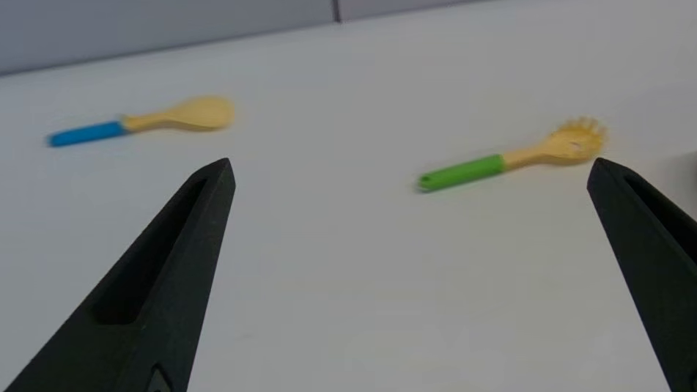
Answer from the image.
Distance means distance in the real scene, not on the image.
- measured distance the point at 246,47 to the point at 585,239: 41 centimetres
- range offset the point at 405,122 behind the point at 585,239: 9 centimetres
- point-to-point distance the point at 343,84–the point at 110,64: 27 centimetres
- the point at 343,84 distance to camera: 50 centimetres
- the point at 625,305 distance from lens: 34 centimetres
